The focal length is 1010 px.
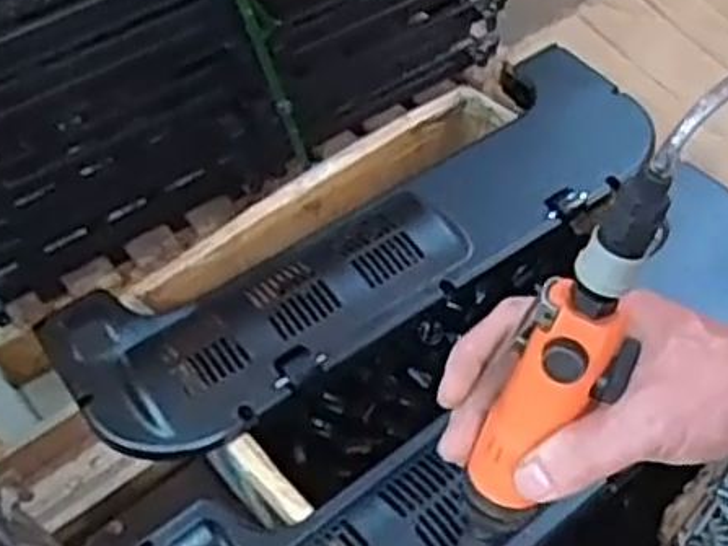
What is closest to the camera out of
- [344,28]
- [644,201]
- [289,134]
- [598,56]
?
[644,201]

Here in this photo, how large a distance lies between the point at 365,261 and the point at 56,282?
1.173 m

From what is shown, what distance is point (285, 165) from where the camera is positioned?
1819 mm

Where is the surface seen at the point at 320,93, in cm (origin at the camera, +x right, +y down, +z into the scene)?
(-8.3, -34.7, 197.7)

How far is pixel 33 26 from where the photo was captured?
144.9cm

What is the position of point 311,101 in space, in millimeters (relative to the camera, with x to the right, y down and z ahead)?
(-98, -330, 1978)

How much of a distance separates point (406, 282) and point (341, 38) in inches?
51.19

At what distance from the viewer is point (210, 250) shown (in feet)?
2.644

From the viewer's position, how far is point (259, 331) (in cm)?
71.2

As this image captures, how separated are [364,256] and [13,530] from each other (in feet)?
0.908

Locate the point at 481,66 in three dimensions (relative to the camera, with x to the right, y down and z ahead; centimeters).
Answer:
(23.3, -41.5, 200.1)

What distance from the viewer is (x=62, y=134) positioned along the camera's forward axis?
1.787m

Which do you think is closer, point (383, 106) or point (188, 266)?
point (188, 266)

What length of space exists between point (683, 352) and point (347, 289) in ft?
1.075

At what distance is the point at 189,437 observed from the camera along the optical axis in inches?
26.68

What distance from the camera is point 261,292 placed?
73.4 cm

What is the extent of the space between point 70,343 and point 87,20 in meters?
0.869

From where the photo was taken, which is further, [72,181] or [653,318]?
[72,181]

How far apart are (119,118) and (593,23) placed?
1.073 m

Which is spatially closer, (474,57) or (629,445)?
(629,445)

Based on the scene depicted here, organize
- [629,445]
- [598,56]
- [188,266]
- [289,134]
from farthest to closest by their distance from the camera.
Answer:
1. [289,134]
2. [598,56]
3. [188,266]
4. [629,445]

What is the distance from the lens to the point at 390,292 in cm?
72.2

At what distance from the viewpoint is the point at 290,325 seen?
711 mm
